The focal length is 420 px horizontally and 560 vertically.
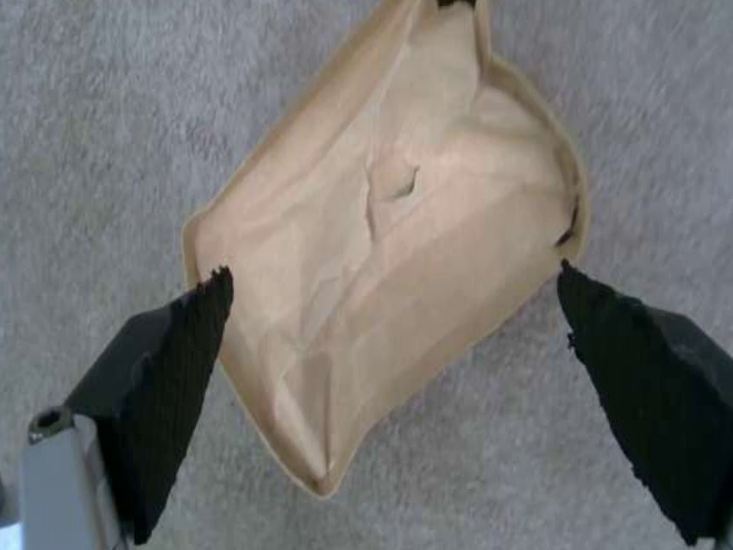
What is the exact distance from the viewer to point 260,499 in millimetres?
219

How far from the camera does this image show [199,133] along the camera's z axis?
234mm

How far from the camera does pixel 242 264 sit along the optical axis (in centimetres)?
16.1

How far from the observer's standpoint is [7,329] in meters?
0.269

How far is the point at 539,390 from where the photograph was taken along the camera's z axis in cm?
18.5

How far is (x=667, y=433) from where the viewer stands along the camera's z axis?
8.6 cm

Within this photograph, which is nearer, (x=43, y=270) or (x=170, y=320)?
(x=170, y=320)

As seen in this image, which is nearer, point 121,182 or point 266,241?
point 266,241

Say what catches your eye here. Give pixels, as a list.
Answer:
- paper bag (396, 229)

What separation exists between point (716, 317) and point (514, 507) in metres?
0.101

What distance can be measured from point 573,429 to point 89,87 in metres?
0.304

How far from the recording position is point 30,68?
26.8 centimetres

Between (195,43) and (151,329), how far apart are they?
0.185m

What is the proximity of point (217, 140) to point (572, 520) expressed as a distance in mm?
225

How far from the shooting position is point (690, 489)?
81mm

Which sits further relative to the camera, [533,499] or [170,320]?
[533,499]

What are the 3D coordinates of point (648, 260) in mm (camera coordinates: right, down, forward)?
(118, -4, 176)

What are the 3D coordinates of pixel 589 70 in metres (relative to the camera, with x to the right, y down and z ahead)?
(0.097, -0.067, 0.183)
